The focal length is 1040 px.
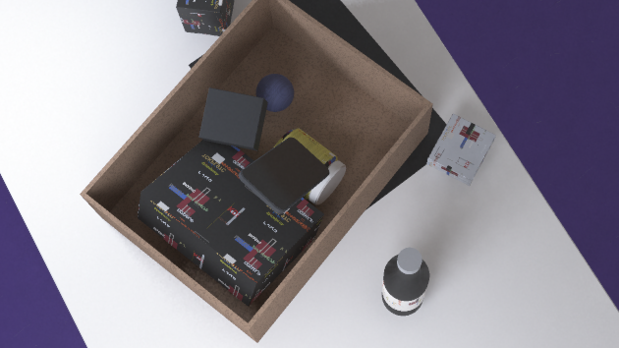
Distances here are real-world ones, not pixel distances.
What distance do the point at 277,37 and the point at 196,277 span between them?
1.285 ft

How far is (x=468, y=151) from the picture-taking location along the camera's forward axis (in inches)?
59.40

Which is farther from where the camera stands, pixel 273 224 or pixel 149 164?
pixel 149 164

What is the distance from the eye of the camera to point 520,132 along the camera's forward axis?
2.395 meters

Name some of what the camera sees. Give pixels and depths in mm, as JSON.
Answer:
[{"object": "bottle", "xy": [405, 282], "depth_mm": 1309}, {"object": "ball", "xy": [275, 91], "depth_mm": 1520}, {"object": "box", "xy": [226, 220], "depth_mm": 1416}]

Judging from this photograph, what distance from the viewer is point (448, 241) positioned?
4.920 feet

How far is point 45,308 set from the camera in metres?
2.326

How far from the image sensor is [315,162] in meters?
1.446

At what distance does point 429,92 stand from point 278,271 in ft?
1.202

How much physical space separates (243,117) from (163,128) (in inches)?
5.38

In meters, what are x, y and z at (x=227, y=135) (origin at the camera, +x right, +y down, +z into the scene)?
(-0.113, -0.054, 1.439)

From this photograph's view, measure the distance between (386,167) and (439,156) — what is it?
0.104m

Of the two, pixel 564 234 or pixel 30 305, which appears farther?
pixel 30 305

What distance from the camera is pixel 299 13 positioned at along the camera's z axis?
1489 millimetres

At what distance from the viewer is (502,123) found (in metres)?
2.404

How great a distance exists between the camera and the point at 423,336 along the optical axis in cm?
146.0

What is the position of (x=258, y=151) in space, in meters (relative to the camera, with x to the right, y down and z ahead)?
(-0.075, -0.033, 1.552)

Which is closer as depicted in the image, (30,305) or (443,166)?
(443,166)
